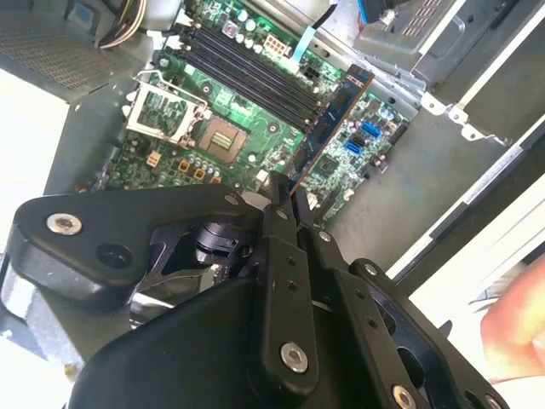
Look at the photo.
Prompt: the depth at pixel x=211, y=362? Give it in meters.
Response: 0.062 meters

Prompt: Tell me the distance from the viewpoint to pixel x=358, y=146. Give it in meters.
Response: 0.350 meters

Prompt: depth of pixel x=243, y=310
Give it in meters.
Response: 0.078 meters

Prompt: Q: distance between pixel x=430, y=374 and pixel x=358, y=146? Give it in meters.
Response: 0.287 meters

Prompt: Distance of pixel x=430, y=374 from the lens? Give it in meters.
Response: 0.087 meters

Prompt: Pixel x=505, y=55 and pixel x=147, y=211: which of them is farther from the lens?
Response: pixel x=505, y=55

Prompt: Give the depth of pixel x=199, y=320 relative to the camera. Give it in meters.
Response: 0.069 meters

